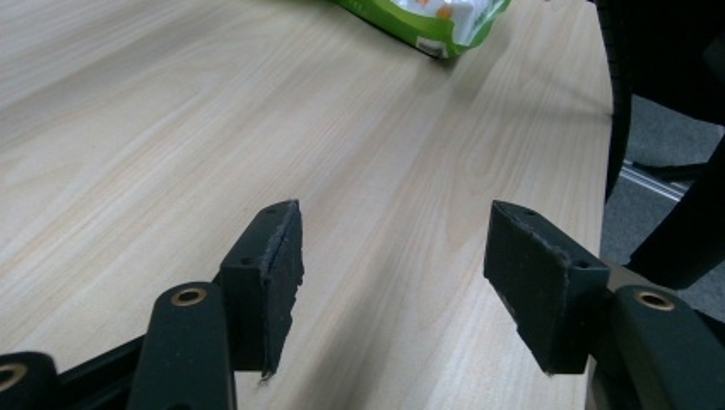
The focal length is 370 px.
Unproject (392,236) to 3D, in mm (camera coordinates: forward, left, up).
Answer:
(171, -15, -15)

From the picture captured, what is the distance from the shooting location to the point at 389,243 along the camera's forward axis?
0.554 feet

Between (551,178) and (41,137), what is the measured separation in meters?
0.262

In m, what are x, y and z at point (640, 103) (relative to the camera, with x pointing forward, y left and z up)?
(1.463, -1.116, 0.403)

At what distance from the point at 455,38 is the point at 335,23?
8.9cm

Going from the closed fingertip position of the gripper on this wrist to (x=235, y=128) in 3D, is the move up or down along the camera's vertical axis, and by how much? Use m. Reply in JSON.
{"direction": "up", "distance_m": 0.046}

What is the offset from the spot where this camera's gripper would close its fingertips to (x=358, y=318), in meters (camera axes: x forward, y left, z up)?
(0.034, 0.012, -0.039)

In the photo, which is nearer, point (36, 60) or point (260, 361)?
point (260, 361)

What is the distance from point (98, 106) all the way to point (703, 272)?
1.639 feet

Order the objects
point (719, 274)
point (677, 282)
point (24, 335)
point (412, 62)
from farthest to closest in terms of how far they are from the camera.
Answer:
point (719, 274)
point (677, 282)
point (412, 62)
point (24, 335)

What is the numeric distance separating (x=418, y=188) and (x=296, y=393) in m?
0.110

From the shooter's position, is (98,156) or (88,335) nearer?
(88,335)

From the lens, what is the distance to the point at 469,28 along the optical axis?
238 mm

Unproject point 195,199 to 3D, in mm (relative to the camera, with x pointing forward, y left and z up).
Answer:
(166, 74, 2)

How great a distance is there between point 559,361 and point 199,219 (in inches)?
5.61

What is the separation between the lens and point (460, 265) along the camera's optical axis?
168mm

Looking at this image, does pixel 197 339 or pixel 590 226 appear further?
pixel 590 226

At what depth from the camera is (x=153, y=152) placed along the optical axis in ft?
0.581

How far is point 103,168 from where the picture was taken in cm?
16.8

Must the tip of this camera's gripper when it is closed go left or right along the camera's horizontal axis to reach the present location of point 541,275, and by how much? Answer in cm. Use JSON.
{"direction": "right", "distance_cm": 2.7}

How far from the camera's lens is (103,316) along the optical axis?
0.432ft

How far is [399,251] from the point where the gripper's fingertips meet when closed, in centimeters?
5.7

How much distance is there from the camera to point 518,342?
15.0 cm

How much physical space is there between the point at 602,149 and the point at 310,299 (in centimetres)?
20.9

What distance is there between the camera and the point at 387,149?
204 millimetres

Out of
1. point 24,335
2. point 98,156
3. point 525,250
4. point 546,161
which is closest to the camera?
point 525,250

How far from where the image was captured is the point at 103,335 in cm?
12.8
